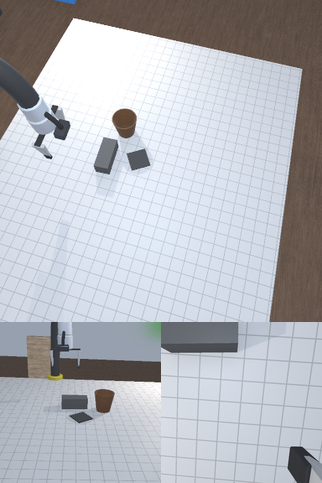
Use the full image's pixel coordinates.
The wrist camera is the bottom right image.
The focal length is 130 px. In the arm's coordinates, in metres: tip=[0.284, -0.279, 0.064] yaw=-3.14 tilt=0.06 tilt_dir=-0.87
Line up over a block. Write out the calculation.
Block: at (196, 330)
Where the gripper would land: (225, 415)
Error right in the image ~ -0.038 m
Error up in the image ~ 0.120 m
Image right, in the arm's axes = (cos(yaw), sin(yaw)) = (cos(-3.14), sin(-3.14)) = (-1.000, -0.002)
Image up, in the arm's axes = (-sin(yaw), cos(yaw)) = (0.002, -1.000)
Move = error right * image right + error up * image up = -0.038 * (-1.000, -0.002) + 0.120 * (0.002, -1.000) = (0.038, -0.120) m
New position = tip + move = (0.284, -0.279) + (0.038, -0.120) = (0.322, -0.399) m
Length of the move = sqrt(0.038**2 + (-0.120)**2) = 0.126 m
Already lined up (within 0.02 m)? 0.126 >= 0.02, so no
